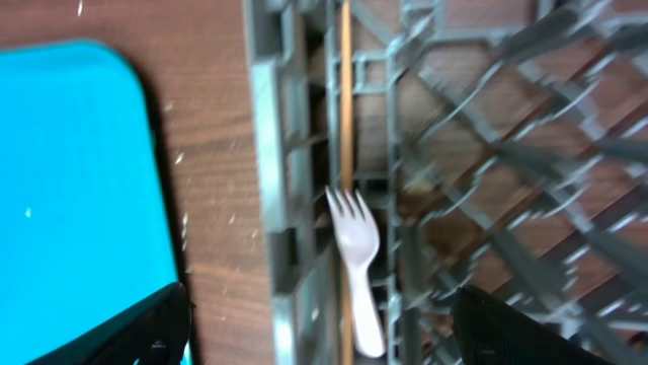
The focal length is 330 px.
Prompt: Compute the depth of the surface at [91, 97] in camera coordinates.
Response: It's about 10.2 in away.

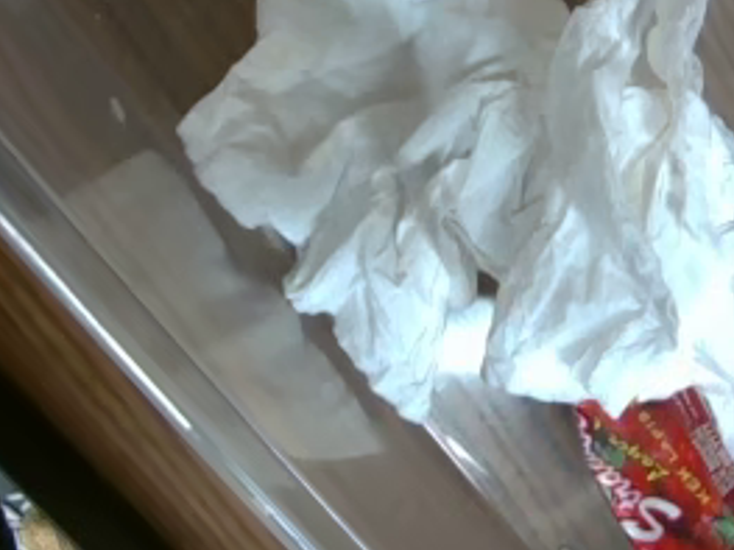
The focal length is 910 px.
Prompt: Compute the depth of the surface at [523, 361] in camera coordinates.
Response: It's about 7.7 in away.

